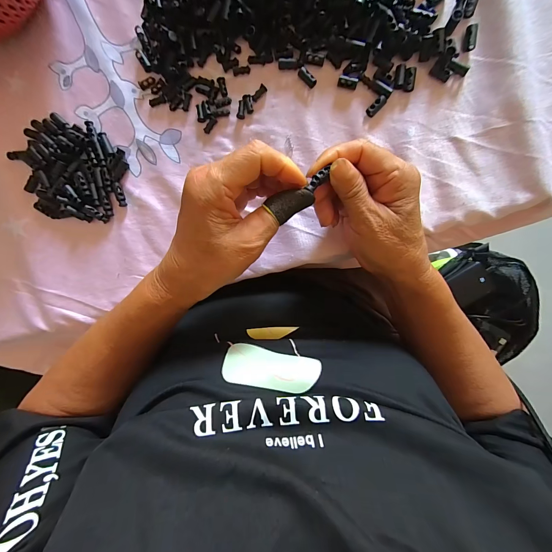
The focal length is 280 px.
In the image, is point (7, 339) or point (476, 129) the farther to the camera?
point (7, 339)

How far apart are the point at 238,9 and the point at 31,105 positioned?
24.4 centimetres

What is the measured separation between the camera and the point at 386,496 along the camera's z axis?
0.515 feet

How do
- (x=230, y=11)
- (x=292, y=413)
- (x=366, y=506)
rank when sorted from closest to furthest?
(x=366, y=506), (x=292, y=413), (x=230, y=11)

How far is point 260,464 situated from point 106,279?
26.3 centimetres

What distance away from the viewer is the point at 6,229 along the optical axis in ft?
1.032

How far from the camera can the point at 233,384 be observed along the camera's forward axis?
0.211m

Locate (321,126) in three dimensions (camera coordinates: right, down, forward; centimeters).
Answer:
(4.4, -14.8, 27.3)

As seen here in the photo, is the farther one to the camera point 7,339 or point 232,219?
point 7,339

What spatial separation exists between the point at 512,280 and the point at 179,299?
64.3 centimetres

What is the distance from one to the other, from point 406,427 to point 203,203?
20.5 cm

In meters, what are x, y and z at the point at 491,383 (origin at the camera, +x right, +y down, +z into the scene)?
(0.213, 0.107, 0.274)

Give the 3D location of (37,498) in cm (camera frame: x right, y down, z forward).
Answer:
(-14.9, 13.9, 17.3)

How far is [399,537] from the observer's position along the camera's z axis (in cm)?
14.1

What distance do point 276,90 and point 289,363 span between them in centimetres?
26.0

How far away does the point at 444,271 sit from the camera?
0.585m

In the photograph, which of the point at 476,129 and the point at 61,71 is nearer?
the point at 476,129

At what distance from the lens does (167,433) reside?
0.595 ft

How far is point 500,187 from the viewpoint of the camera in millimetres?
258

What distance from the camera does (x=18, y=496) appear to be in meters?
0.174

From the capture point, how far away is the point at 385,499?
0.156 meters

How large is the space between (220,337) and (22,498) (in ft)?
0.528

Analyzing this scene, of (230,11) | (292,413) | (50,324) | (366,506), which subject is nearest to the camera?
(366,506)
